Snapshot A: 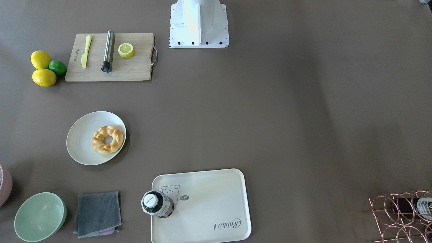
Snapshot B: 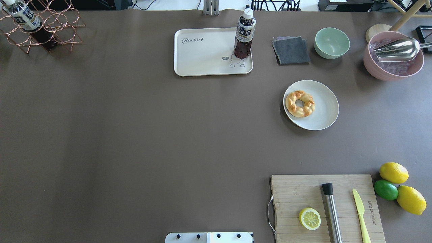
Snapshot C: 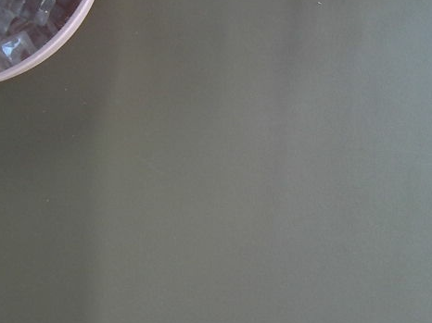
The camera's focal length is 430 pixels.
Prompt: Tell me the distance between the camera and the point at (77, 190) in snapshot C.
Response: around 0.337 meters

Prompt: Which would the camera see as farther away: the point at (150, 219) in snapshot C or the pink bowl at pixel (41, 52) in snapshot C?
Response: the point at (150, 219) in snapshot C

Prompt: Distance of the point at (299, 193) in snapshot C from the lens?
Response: around 0.357 meters

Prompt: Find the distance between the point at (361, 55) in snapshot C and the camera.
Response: around 0.353 meters

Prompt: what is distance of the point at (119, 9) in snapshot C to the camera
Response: around 0.329 meters

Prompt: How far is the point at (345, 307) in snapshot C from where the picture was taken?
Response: around 0.369 meters

